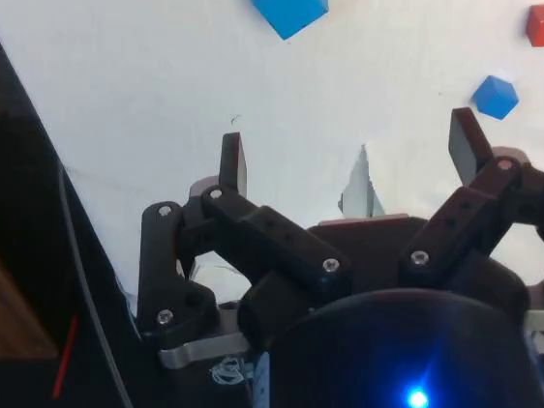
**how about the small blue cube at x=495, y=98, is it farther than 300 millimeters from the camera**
yes

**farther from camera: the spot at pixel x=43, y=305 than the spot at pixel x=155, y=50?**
yes

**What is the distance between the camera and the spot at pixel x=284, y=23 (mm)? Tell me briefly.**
Looks like 528 millimeters.

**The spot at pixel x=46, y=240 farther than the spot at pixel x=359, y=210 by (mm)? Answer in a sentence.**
It's 773 millimeters farther away.

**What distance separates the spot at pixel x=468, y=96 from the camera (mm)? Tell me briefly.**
Close to 639 millimeters.

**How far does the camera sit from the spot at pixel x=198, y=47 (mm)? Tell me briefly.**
Depth: 605 millimeters.

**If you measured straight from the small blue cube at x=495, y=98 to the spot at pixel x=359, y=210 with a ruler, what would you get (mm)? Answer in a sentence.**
I'd say 230 millimeters.

